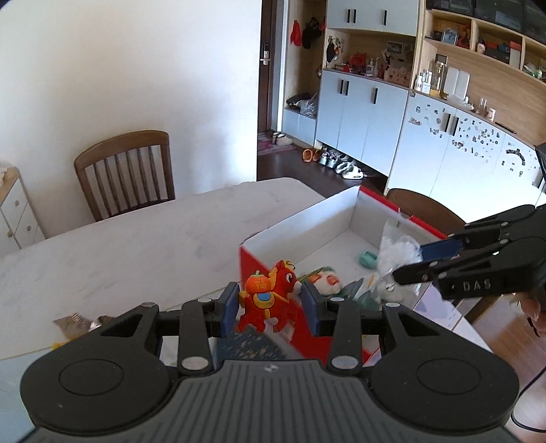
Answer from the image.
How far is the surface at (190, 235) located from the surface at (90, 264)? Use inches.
8.7 inches.
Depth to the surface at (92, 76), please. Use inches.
29.1 inches.
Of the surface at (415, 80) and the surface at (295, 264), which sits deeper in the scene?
The surface at (415, 80).
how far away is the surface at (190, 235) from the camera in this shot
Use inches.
19.6 inches.
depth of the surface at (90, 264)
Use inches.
16.2 inches.
